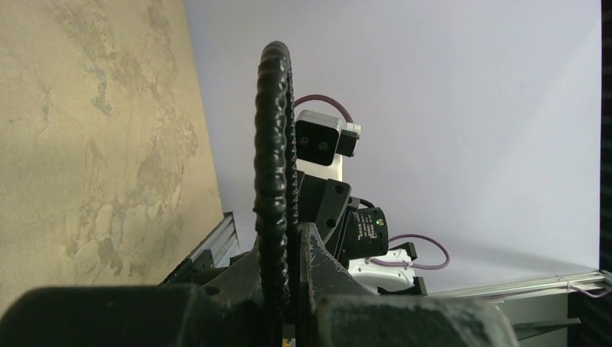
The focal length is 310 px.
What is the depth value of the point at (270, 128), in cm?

approximately 7.4 cm

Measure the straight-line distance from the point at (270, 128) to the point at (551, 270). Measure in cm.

approximately 98.7 cm

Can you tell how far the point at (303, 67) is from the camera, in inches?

approximately 28.4 in

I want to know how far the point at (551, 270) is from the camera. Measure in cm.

approximately 79.1 cm

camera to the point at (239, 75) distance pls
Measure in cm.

approximately 72.8 cm

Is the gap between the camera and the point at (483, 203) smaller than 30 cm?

no

